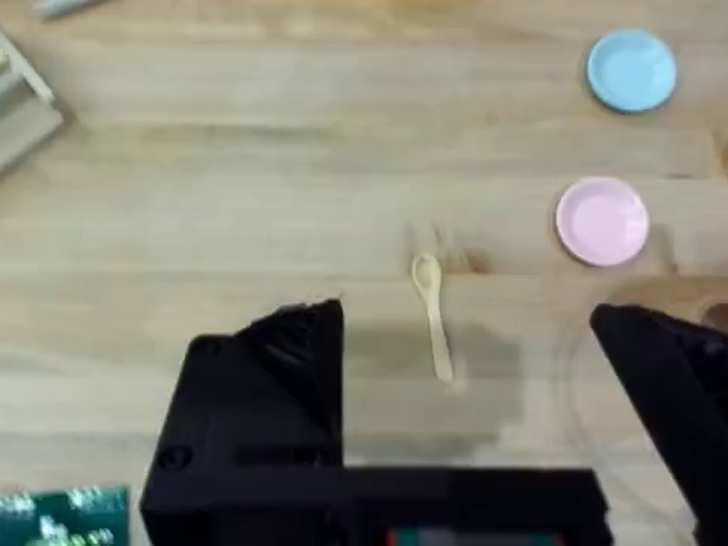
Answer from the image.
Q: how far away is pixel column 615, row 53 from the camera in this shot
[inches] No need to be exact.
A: 20 in.
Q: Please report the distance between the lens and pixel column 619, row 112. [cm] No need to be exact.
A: 51 cm.
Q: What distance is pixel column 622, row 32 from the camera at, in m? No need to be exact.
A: 0.52 m.
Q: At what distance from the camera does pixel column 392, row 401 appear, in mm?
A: 463 mm.
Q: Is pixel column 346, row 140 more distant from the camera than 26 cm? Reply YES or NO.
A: YES.
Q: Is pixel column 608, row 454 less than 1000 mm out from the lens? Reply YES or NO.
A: YES.
